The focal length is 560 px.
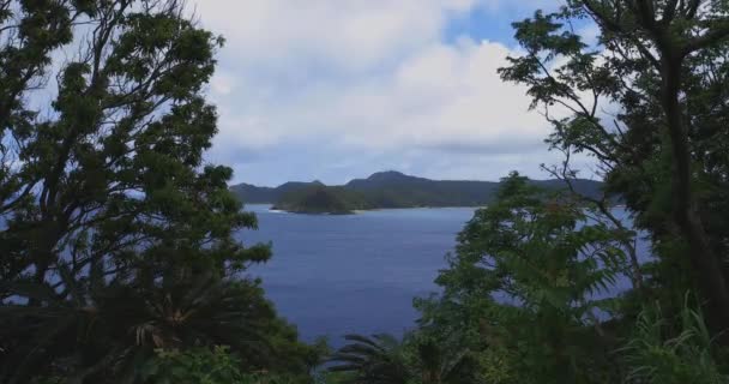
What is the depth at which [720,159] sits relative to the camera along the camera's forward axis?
14992mm

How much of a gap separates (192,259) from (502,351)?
8.47 m

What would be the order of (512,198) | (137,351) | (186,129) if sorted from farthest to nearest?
(512,198), (186,129), (137,351)

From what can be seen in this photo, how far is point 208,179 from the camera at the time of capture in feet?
44.1

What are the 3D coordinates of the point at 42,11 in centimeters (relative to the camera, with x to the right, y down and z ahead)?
(-659, -369, 1155)

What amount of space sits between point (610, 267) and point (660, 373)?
94cm

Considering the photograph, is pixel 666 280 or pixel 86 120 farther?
pixel 86 120

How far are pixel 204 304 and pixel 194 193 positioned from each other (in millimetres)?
7078

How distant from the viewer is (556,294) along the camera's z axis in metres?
4.38

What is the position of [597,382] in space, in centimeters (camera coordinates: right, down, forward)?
(190, 155, 459)

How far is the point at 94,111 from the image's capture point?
10.7 m

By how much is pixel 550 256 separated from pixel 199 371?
11.2 ft

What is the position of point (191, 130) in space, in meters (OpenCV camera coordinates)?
(-4.07, -1.45, 13.27)

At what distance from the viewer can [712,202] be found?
13102 millimetres

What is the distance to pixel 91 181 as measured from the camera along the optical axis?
11.9m

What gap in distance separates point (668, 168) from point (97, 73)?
12.0m

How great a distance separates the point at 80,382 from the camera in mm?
5652

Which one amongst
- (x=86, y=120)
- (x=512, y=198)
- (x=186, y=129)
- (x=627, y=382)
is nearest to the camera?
(x=627, y=382)

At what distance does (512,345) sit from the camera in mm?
5449

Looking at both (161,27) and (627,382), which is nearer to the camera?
(627,382)

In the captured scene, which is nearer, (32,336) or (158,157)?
(32,336)

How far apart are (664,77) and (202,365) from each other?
6837 millimetres

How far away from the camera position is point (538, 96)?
17406 millimetres
